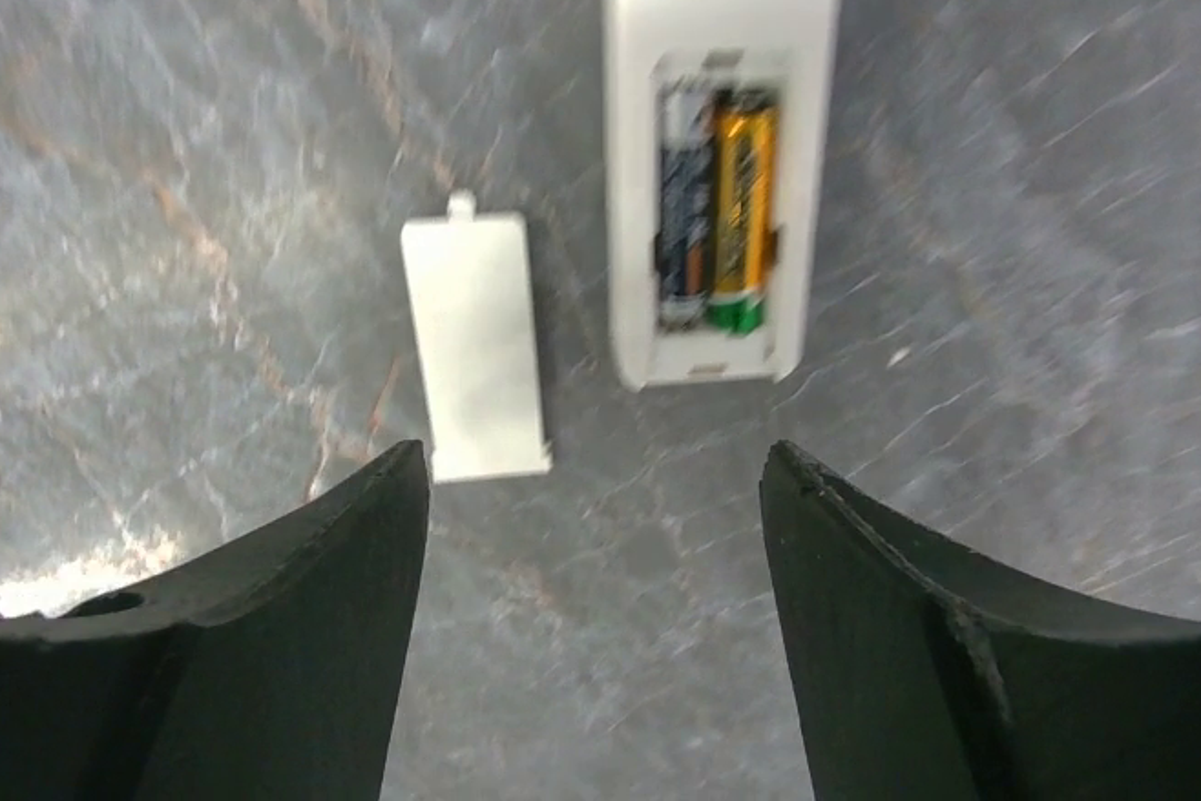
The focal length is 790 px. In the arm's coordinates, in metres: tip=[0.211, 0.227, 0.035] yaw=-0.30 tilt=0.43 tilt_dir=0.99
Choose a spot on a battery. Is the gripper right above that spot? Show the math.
Battery: pixel (751, 108)
Spot straight below the gripper: (580, 382)
Error right in the image ≈ 0.027 m
Error up in the image ≈ 0.061 m
Image right, in the arm's axes = (cos(yaw), sin(yaw)) = (cos(-0.30), sin(-0.30)) = (0.955, -0.296)
Image up, in the arm's axes = (-sin(yaw), cos(yaw)) = (0.296, 0.955)
Move = error right · image right + error up · image up = 0.027 · (0.955, -0.296) + 0.061 · (0.296, 0.955) = (0.044, 0.050) m
Target = tip + move = (0.211, 0.227) + (0.044, 0.050) = (0.255, 0.277) m
Distance to move = √(0.044² + 0.050²) = 0.067 m
Lined up (within 0.02 m)? 0.067 ≥ 0.02, so no
